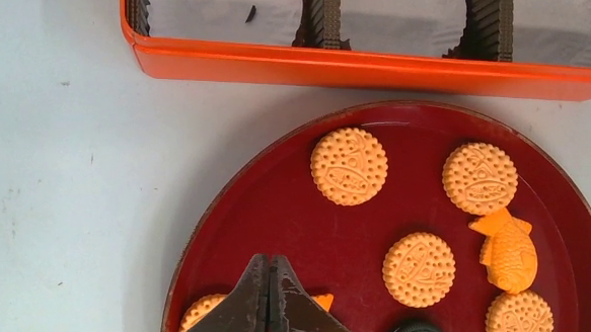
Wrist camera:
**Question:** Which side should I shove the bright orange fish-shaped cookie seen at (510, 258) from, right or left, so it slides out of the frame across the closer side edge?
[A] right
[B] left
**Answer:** B

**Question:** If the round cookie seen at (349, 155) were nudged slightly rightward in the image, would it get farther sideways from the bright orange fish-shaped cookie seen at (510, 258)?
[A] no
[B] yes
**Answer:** A

